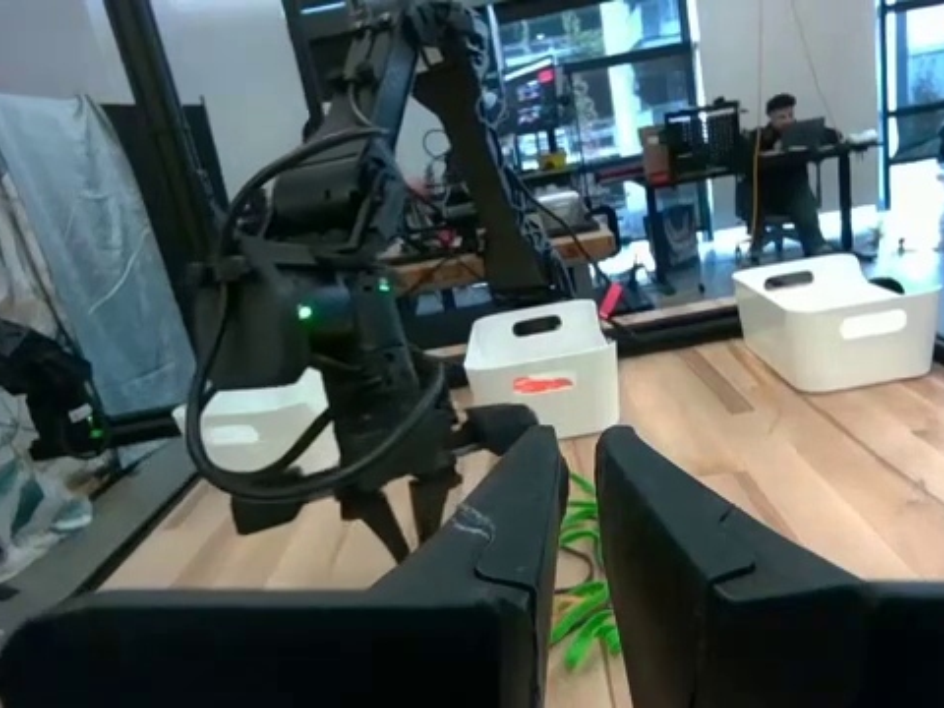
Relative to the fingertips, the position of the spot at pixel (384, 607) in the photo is lower.
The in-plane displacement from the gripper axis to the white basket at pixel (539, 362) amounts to 0.1 centimeters to the left and 14.1 centimeters down.
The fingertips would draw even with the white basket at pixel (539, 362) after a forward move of 41.1 centimeters.
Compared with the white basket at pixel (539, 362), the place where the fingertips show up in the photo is lower.
